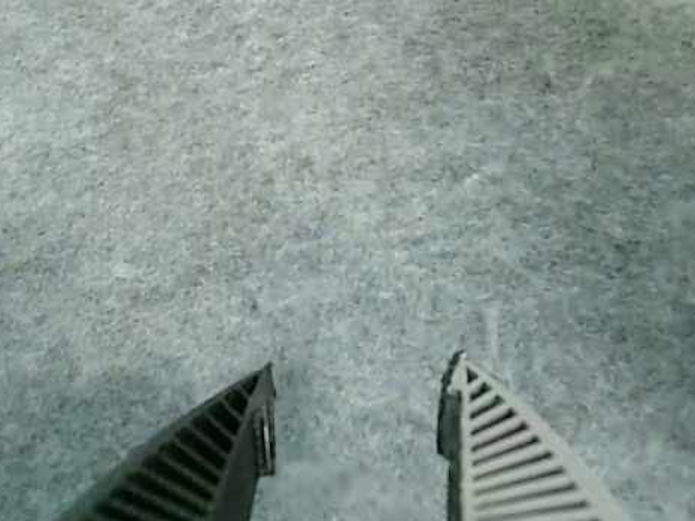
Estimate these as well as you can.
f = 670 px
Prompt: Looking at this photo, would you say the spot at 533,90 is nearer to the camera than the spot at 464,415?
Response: nope

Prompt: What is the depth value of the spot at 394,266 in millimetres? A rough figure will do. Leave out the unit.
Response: 196

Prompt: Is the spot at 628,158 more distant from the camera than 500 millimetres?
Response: nope

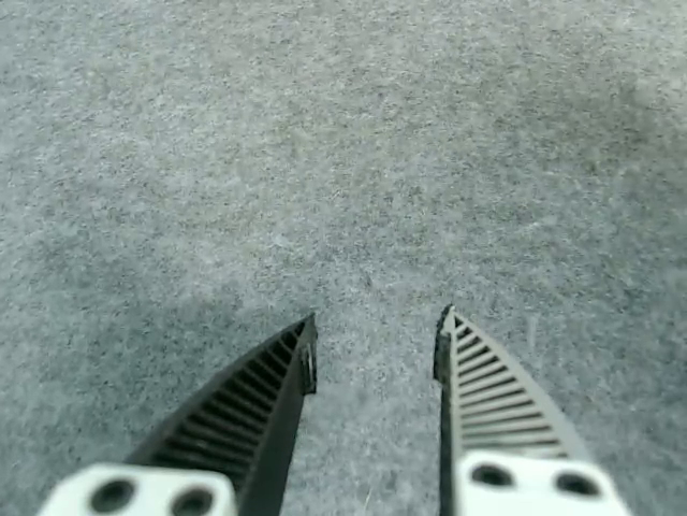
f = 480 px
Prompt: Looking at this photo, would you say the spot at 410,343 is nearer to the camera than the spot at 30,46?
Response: yep

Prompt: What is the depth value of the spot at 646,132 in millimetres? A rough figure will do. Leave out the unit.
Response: 232

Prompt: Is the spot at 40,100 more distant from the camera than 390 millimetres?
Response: nope

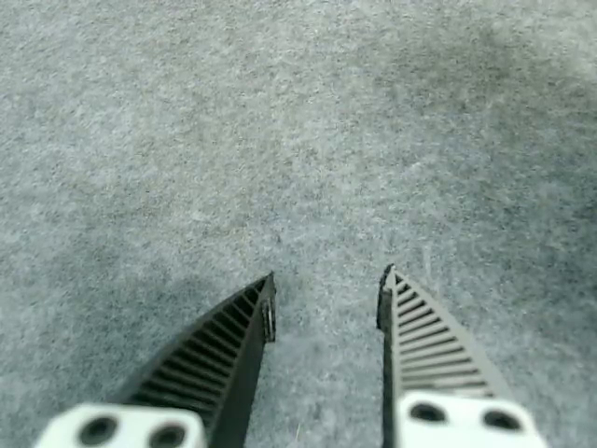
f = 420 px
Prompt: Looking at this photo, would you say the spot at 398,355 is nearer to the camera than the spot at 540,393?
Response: yep

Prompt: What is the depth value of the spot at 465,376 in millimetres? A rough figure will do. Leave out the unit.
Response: 86

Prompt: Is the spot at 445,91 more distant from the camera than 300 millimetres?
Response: nope

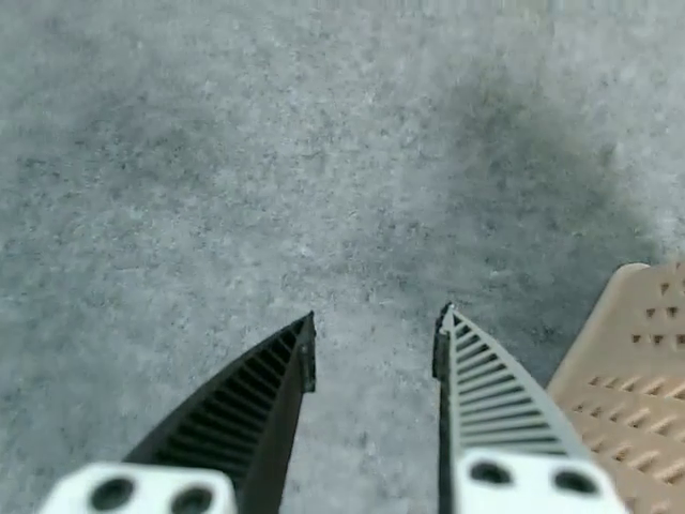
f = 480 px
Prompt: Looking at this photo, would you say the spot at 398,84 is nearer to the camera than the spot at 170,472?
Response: nope

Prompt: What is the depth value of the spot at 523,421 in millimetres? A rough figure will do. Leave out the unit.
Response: 89

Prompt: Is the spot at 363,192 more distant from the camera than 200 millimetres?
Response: yep

